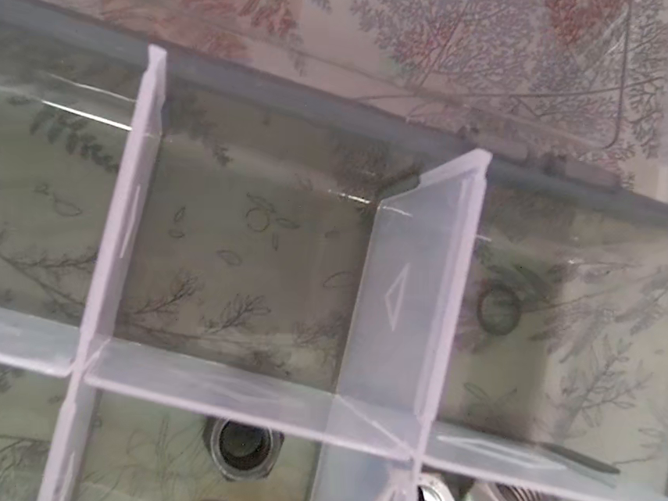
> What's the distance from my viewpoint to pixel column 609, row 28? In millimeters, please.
The camera is 210 mm from pixel column 609, row 28.
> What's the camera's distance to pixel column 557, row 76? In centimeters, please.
Roughly 20 cm.
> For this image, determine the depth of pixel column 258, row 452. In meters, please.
Its depth is about 0.15 m.
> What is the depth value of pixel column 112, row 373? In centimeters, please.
The depth is 10 cm.
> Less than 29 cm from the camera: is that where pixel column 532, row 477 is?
Yes.
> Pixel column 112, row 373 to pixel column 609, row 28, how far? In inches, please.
roughly 8 in
